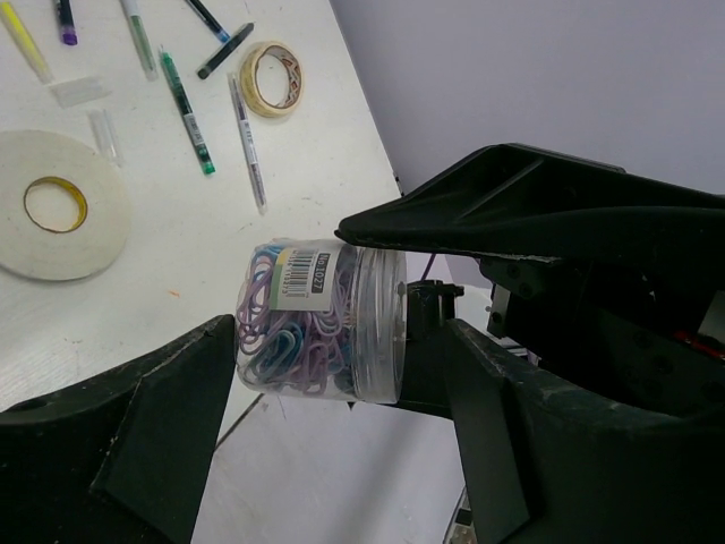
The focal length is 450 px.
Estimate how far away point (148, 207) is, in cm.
39.2
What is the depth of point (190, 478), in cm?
11.1
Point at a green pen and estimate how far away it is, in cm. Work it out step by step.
Position in the image: (172, 76)
Edges: (161, 47), (210, 173)
Apparent size = √((210 - 161)² + (173 - 47)²) = 135 px
Physical size ≈ 12.3 cm
Distance = focal length × physical size / apparent size = 450 × 12.3 / 135 = 41.0 cm
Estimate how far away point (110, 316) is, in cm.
35.5
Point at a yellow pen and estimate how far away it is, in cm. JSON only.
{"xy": [28, 51], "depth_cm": 32.4}
